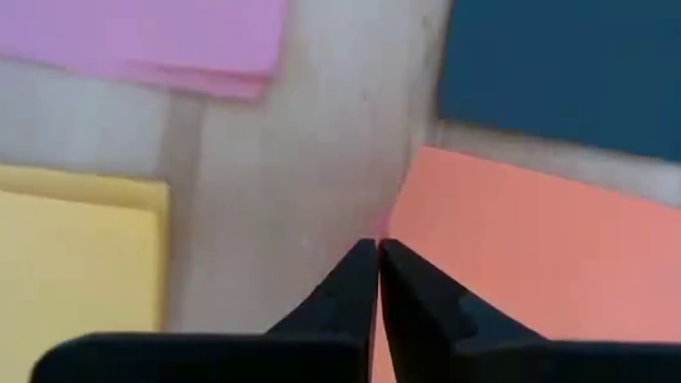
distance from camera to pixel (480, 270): 17.3 cm
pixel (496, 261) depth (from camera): 17.3 cm
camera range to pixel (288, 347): 3.4 cm
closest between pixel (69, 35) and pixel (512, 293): pixel (69, 35)
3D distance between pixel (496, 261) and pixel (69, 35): 19.2 cm
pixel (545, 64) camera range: 16.7 cm
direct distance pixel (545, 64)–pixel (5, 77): 21.2 cm
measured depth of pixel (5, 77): 15.1 cm
